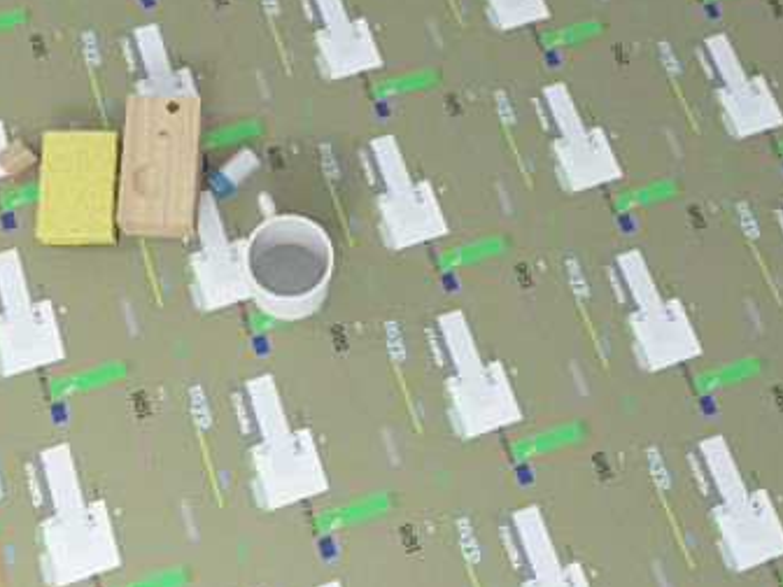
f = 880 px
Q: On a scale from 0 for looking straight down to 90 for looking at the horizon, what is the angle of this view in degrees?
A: 14
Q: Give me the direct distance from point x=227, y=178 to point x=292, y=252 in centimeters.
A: 9.5
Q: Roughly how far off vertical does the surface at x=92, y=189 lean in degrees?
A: 90
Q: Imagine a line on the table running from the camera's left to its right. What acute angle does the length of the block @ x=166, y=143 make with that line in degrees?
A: 90
